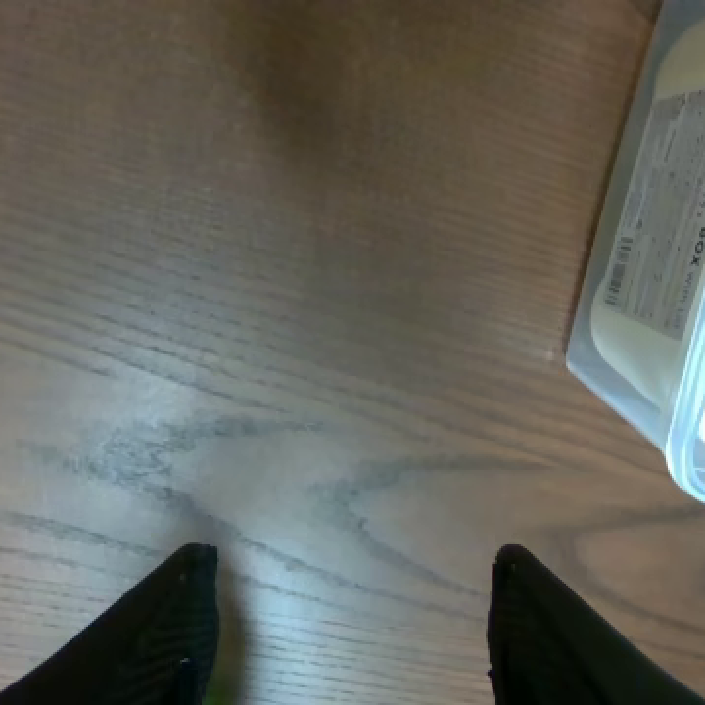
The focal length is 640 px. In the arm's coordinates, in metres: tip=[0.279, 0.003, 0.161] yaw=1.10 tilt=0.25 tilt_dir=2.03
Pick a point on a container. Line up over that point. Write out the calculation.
Container: at (698, 198)
Where the gripper would land: (275, 336)
Offset right in the image ~ 0.127 m
Offset up in the image ~ 0.057 m
Image right, in the arm's axes = (cos(yaw), sin(yaw)) = (cos(1.10), sin(1.10)) = (0.454, 0.891)
Image up, in the arm's axes = (-sin(yaw), cos(yaw)) = (-0.891, 0.454)
Move = offset right * image right + offset up * image up = 0.127 * (0.454, 0.891) + 0.057 * (-0.891, 0.454) = (0.007, 0.139) m
New position = tip + move = (0.279, 0.003) + (0.007, 0.139) = (0.286, 0.142) m
Length of the move = sqrt(0.007**2 + 0.139**2) = 0.139 m
Lined up to begin with (within 0.02 m)? 0.139 >= 0.02, so no
